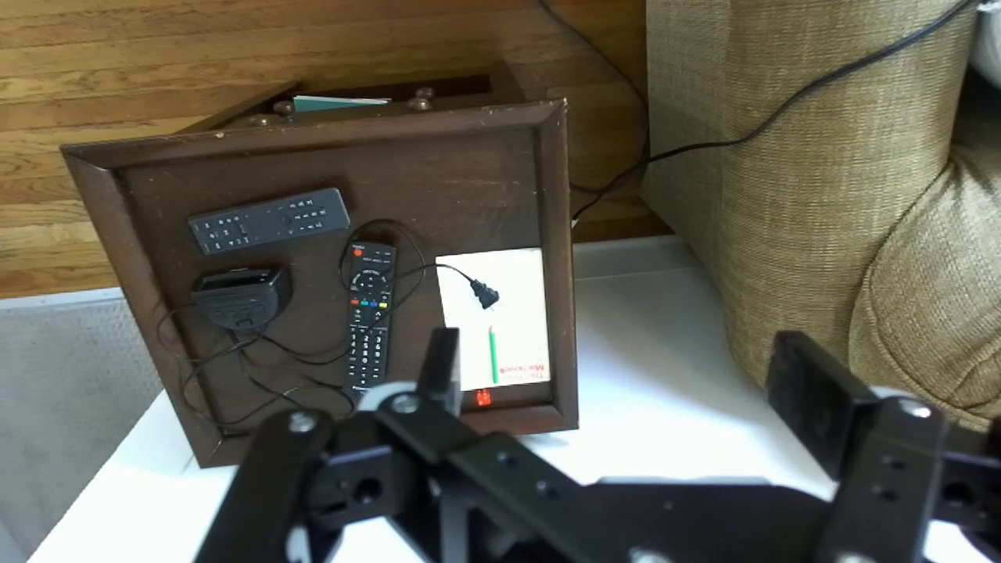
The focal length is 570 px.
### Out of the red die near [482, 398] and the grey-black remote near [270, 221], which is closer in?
The grey-black remote is in front.

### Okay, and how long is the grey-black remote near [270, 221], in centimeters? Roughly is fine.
Somewhere around 17 cm.

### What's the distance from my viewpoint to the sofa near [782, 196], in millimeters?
Depth: 644 mm.

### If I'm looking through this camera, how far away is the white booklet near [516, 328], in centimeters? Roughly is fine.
Maybe 71 cm.

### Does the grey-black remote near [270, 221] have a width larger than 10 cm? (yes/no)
no

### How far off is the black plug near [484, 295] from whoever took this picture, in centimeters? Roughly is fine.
68 cm.

